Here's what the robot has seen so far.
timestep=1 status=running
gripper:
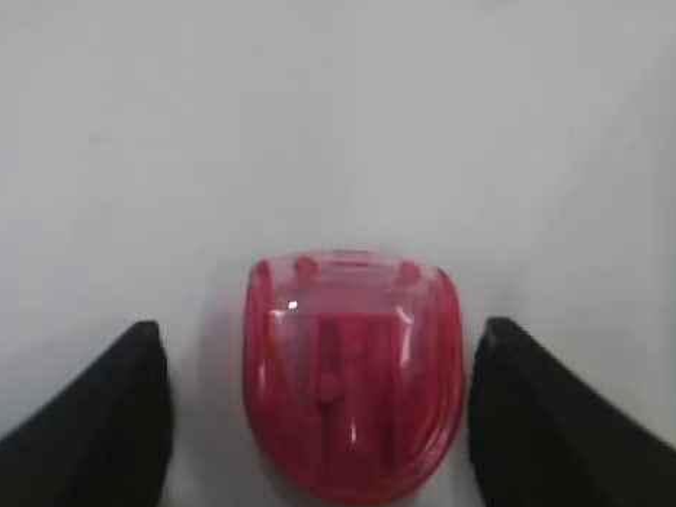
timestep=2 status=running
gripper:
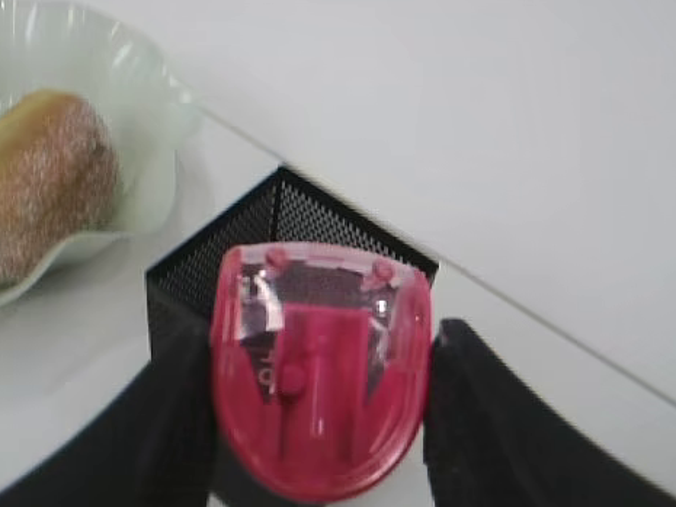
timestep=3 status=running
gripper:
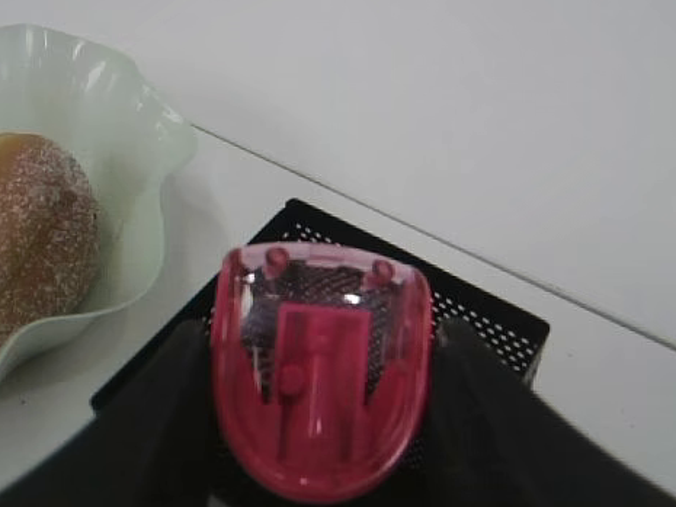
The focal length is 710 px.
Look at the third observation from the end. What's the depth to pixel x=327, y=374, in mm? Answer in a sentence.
It's 120mm away.

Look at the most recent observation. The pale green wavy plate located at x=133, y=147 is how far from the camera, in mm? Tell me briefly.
Estimated at 320mm.

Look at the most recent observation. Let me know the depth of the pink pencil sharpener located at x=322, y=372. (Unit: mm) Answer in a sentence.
That's 113mm.

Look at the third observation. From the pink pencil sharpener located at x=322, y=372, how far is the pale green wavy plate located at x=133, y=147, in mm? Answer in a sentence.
I'd say 236mm.

